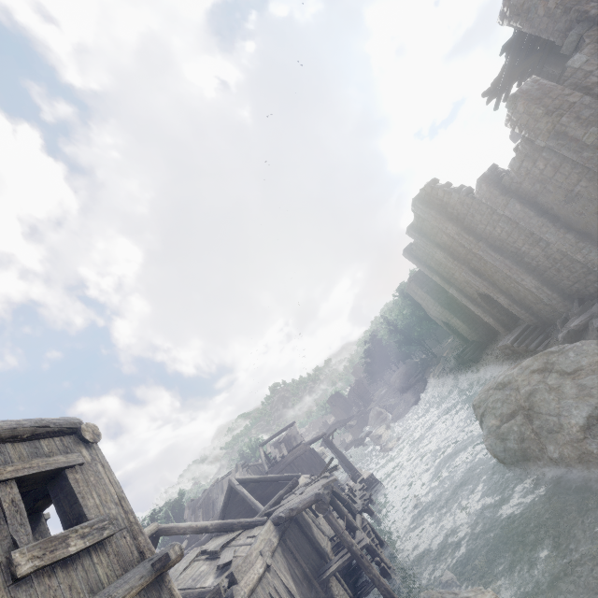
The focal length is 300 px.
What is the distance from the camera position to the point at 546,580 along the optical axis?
8680 millimetres

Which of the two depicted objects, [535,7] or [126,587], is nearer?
[126,587]

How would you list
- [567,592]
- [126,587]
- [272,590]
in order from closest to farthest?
[126,587] → [567,592] → [272,590]

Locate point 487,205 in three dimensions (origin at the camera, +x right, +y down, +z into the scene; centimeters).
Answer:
(1119, -558, 1777)

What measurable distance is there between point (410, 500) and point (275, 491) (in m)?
9.23

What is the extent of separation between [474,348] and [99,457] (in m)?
36.4

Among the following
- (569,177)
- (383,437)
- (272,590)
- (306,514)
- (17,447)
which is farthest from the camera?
(383,437)

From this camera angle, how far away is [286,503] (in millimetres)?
14398

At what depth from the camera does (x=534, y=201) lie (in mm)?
15055

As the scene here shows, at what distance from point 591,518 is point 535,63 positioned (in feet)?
74.6

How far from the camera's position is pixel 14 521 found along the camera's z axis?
12.4 feet

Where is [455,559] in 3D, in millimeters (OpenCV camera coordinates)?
(6408, 10655, 12242)

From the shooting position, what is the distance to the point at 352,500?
1842 centimetres

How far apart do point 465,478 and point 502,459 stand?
186 inches

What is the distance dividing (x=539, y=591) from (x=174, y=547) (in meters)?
10.7

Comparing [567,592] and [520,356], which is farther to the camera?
[520,356]

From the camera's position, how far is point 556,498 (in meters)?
10.7

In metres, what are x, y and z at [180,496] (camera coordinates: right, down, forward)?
(-17.92, 29.97, 45.34)

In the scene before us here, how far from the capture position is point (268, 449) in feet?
109

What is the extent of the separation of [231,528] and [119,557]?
1061cm

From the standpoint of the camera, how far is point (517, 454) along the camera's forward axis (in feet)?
41.2

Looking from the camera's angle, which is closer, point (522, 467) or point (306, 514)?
point (522, 467)

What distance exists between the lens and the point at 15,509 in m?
3.85
